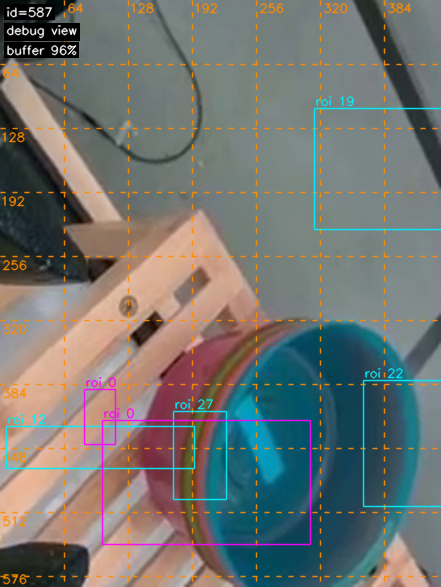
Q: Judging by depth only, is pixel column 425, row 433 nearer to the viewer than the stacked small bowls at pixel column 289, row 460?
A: nope
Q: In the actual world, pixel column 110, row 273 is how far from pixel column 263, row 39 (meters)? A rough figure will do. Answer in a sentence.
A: It's about 1.4 m.
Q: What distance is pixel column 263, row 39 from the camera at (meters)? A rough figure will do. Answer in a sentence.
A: It's 1.6 m away.
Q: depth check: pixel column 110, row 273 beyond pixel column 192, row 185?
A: nope
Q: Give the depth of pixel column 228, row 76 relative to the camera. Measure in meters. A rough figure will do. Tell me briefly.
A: Looks like 1.6 m.
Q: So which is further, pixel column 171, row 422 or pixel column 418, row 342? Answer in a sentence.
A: It's pixel column 418, row 342.
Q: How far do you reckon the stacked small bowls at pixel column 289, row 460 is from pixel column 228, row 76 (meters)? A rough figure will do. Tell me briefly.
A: Best guess: 1.4 m.
